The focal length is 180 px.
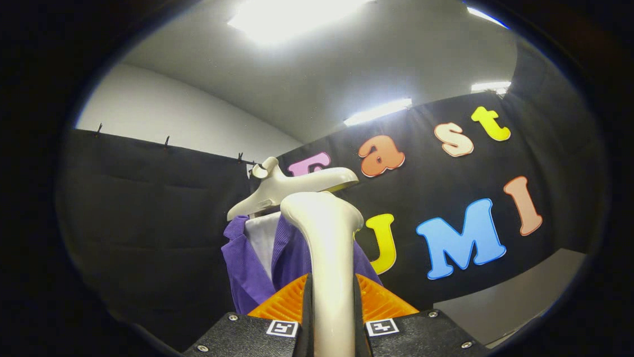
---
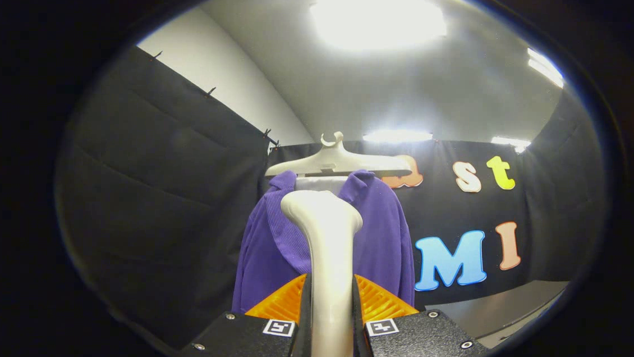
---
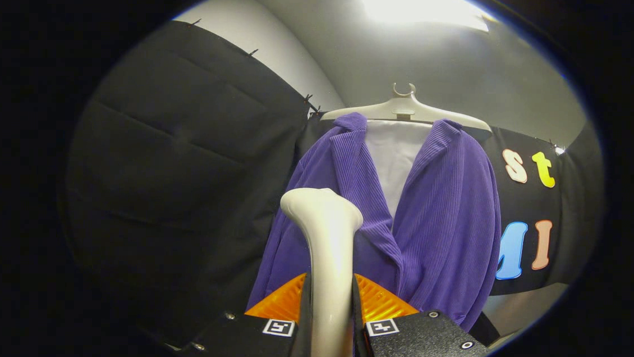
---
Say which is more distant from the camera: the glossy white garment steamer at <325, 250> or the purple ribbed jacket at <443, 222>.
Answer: The purple ribbed jacket
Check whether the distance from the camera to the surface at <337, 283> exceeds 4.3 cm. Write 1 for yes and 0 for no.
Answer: 1
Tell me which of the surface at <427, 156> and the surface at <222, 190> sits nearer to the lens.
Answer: The surface at <427, 156>
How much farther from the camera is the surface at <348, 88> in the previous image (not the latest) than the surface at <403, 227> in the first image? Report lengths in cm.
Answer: 146.9 cm
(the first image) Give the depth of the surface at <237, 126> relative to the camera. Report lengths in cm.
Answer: About 212.5 cm
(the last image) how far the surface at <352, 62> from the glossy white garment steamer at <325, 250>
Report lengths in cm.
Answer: About 263.7 cm
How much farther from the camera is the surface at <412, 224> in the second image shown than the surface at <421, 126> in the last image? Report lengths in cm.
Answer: 49.7 cm
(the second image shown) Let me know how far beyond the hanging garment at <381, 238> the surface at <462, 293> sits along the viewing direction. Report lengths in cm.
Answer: About 16.8 cm
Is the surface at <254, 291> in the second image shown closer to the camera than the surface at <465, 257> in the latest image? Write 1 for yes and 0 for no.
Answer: 0
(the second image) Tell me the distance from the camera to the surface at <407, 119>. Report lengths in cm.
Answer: About 251.1 cm
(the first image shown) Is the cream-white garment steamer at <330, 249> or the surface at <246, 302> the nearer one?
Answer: The cream-white garment steamer at <330, 249>
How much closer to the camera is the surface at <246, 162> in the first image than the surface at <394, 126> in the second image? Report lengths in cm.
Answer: 129.8 cm
